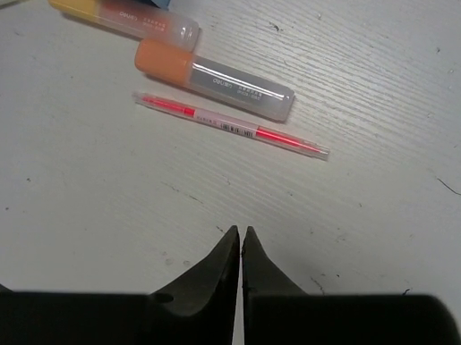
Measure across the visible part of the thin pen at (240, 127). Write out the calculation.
True size ≈ 15.2 cm
Opposite edges: (133, 95), (328, 154)
Size in the image = √((328 − 133)² + (154 − 95)²) = 204 px
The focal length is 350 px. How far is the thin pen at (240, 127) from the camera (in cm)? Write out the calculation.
Depth = focal length × true size / size in the image = 350 × 15.2 / 204 = 26.1 cm
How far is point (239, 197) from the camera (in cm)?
26.2
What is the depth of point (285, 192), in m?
0.255
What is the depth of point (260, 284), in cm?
8.6
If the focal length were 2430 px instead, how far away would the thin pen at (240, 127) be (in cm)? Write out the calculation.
Depth = focal length × true size / size in the image = 2430 × 15.2 / 204 = 181.1 cm
